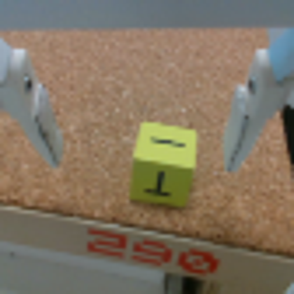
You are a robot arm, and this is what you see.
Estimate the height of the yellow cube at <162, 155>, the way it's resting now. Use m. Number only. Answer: 0.035
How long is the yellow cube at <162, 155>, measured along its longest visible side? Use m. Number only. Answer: 0.045
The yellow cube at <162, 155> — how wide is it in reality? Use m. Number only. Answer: 0.032
